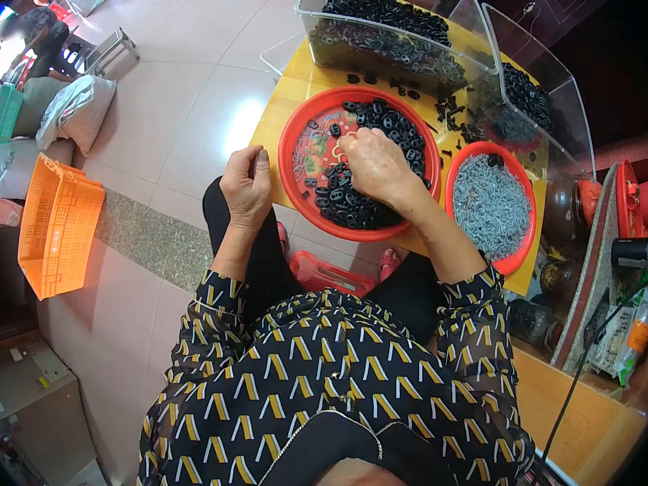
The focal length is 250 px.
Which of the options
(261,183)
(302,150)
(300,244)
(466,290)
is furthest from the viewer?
(300,244)

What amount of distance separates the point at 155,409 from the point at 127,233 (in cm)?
103.4

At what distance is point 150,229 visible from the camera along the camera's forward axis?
0.865 meters

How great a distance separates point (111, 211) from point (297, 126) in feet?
3.694

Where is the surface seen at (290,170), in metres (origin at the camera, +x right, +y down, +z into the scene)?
(-0.048, -0.105, 0.349)

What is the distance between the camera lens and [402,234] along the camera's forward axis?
0.352 meters

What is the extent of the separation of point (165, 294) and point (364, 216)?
90.6cm

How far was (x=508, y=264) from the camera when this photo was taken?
372 millimetres

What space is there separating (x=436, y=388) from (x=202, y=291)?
0.304 m

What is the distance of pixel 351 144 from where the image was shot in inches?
10.89

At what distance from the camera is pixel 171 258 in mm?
857

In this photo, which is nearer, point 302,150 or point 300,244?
point 302,150

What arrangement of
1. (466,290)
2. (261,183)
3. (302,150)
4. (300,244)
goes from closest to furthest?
1. (466,290)
2. (261,183)
3. (302,150)
4. (300,244)

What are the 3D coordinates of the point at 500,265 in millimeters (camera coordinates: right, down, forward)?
(323, 42, 370)

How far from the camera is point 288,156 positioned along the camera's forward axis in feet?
1.127

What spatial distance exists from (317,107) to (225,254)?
262 millimetres

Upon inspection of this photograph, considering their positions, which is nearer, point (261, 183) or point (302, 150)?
point (261, 183)

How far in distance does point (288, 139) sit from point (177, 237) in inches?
29.59

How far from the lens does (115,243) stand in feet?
2.815

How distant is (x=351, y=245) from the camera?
913mm

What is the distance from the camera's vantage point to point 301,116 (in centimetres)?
34.1

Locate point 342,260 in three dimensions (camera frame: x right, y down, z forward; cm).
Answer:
(6.6, 6.4, 89.5)
